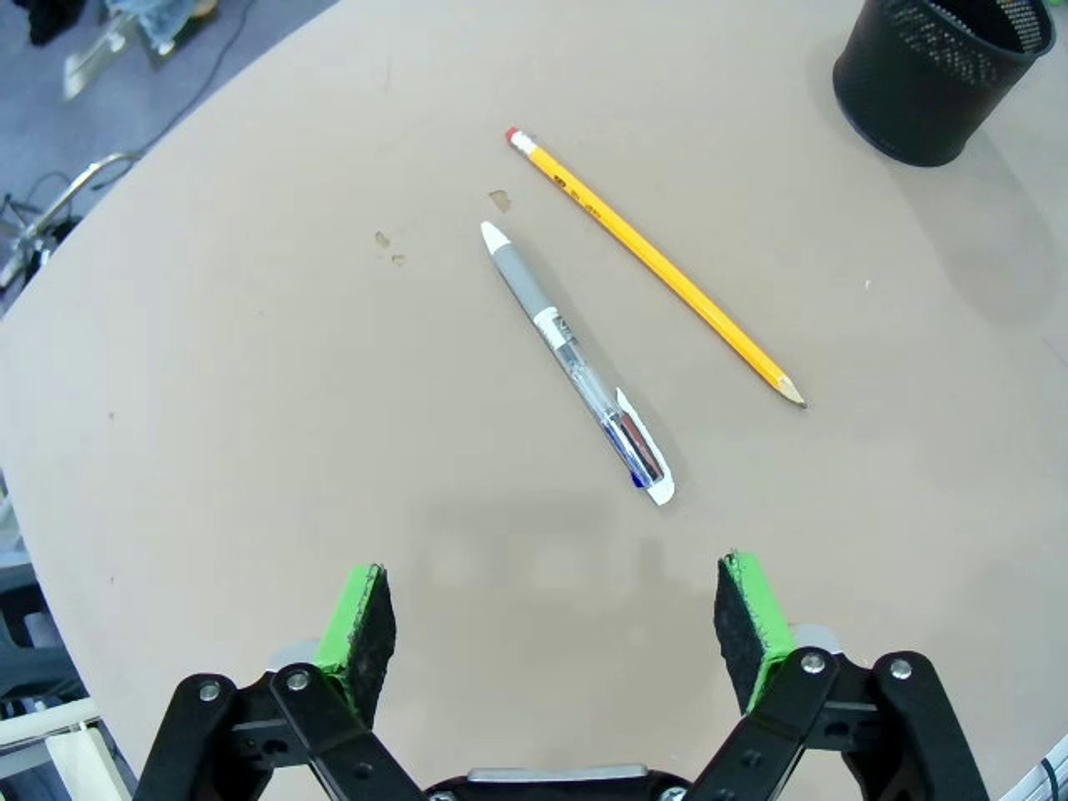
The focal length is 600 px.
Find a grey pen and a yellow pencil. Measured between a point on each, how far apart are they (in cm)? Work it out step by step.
Grey pen: pixel (618, 418), depth: about 24.0 cm
Yellow pencil: pixel (698, 301), depth: about 24.2 cm
Offset in the image plane: about 5.9 cm
Depth offset = 24.2 - 24.0 = 0.2 cm
Distance = sqrt(offset in the image plane^2 + depth offset^2) = sqrt(5.9^2 + 0.2^2) = 5.9 cm
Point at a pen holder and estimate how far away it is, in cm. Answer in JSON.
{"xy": [925, 67], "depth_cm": 17.7}
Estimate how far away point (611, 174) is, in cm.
25.9
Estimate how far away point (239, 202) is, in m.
0.288
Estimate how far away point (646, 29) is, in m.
0.266
